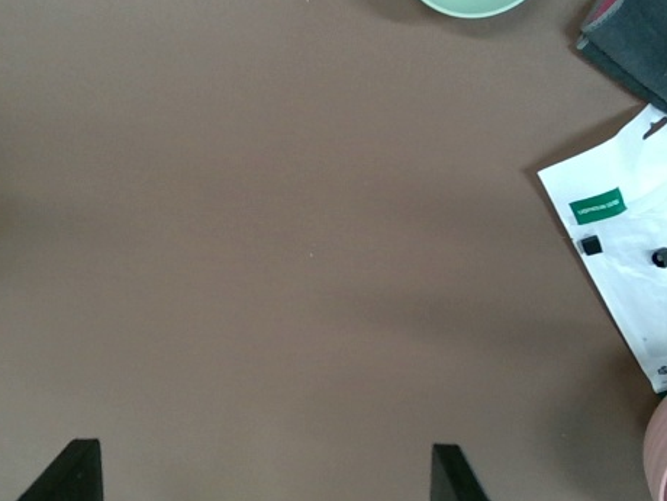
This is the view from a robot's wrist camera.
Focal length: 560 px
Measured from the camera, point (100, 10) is 44.3 cm away.
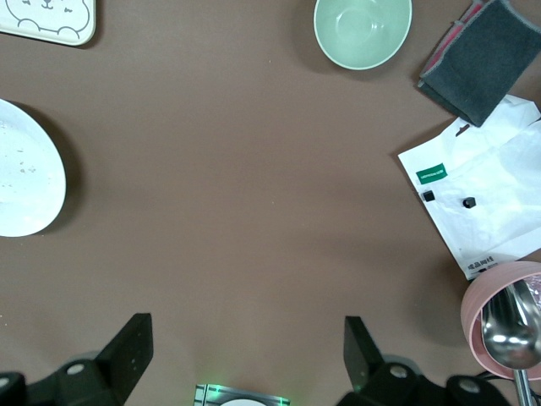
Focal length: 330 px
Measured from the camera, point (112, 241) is 57.2 cm away.
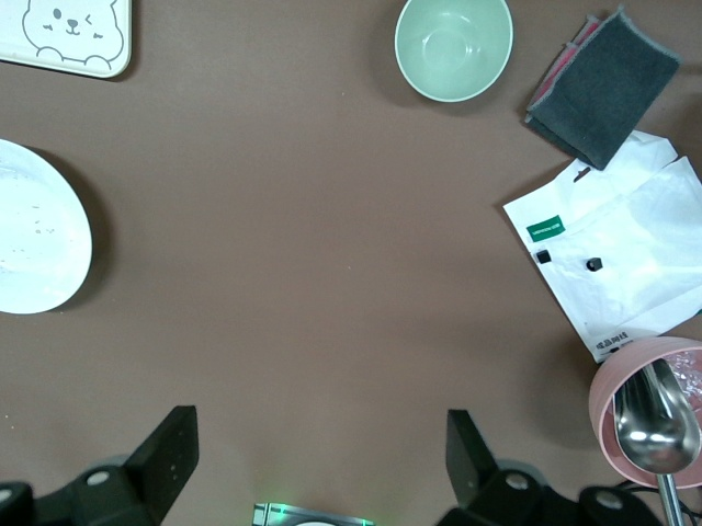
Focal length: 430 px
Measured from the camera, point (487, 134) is 50.8 cm away.
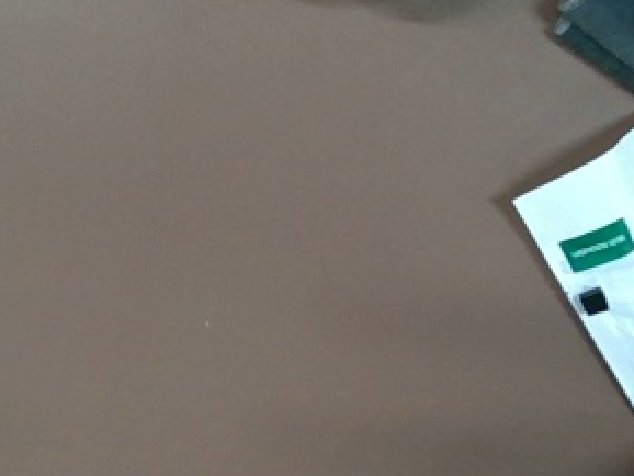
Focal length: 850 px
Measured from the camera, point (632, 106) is 55.3 cm away.
